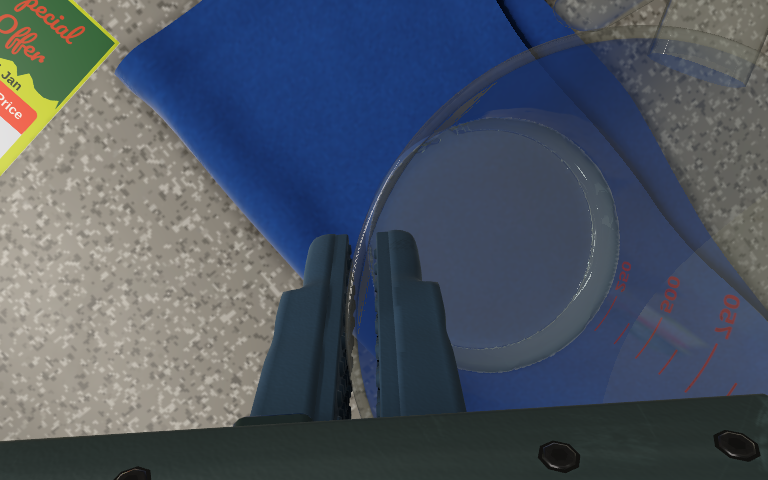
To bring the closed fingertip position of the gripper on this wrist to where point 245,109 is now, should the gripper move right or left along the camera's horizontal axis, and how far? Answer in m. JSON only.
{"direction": "left", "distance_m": 0.056}

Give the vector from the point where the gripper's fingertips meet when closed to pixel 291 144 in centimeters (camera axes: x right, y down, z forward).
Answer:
(-3.6, -4.9, 9.7)

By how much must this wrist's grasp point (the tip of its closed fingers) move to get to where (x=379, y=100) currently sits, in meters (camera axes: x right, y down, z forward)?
(0.003, -0.069, 0.097)

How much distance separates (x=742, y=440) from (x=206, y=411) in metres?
0.258

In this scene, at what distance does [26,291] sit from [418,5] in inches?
8.72

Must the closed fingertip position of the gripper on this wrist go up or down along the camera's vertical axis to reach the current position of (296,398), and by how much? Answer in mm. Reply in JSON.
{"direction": "down", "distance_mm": 20}

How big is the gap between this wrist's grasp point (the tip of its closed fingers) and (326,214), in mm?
105

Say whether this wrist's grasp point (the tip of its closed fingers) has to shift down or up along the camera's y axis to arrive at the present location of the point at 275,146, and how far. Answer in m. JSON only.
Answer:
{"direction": "up", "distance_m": 0.048}

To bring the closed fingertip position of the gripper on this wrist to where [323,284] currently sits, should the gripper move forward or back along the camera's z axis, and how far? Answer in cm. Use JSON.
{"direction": "back", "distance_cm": 3.1}

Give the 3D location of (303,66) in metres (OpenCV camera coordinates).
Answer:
(-0.035, -0.076, 0.257)

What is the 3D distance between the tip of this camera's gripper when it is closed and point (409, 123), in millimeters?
117

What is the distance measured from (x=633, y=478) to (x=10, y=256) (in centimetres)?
28.5

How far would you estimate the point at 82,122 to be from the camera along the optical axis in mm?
263

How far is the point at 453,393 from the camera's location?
0.098 meters

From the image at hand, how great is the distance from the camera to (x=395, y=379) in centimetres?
10.3

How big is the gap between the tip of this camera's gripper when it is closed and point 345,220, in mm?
105

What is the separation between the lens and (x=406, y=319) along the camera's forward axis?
0.388 ft

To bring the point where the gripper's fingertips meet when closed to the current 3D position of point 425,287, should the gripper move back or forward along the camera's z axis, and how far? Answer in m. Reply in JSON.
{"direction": "back", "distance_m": 0.034}

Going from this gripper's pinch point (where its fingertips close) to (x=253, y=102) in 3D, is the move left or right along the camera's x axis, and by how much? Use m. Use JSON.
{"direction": "left", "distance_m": 0.052}

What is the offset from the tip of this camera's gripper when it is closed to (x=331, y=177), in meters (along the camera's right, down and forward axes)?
(-0.018, -0.035, 0.101)
